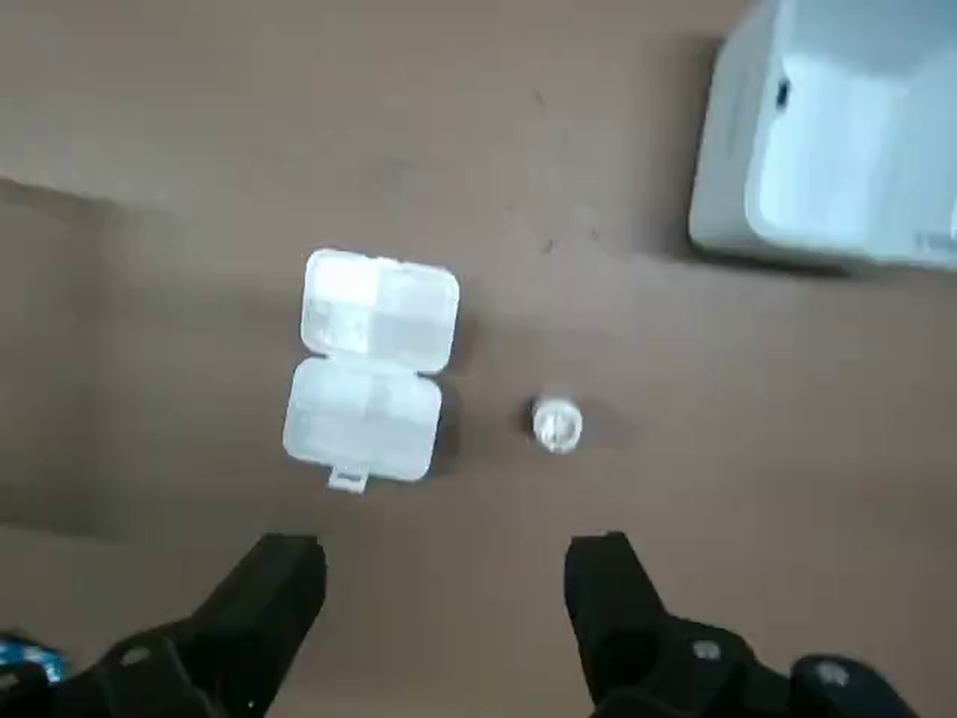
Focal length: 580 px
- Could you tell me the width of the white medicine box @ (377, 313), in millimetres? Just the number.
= 98
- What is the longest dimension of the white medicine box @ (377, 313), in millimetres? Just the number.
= 166
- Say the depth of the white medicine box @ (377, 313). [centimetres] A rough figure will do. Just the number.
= 41
